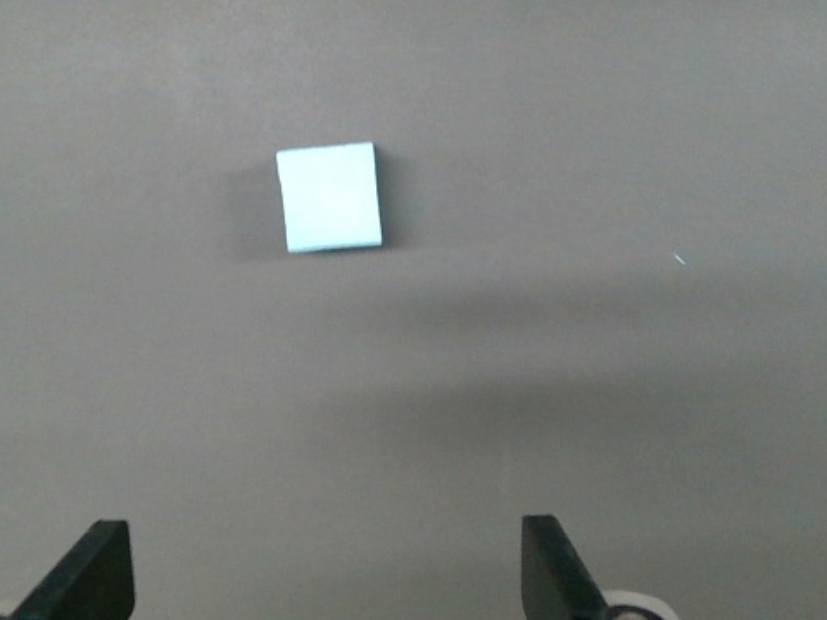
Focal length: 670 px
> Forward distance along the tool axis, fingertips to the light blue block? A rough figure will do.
25 centimetres
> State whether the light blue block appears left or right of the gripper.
Left
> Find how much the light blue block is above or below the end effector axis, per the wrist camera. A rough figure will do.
12 centimetres up
